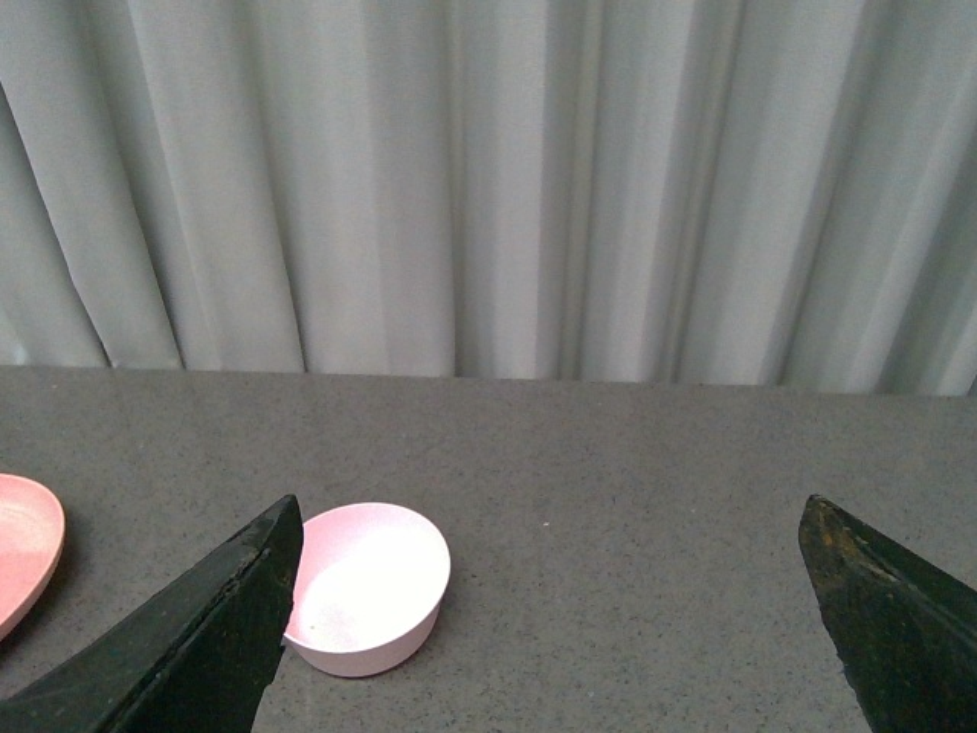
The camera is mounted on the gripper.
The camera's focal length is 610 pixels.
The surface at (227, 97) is 0.300 m above the table.
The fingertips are 0.293 m off the table.
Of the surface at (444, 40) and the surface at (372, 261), the surface at (372, 261) is lower.
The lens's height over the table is 0.364 m.
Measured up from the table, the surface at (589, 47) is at 0.340 m.
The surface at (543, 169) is 0.236 m above the table.
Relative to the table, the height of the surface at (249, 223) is 0.183 m.
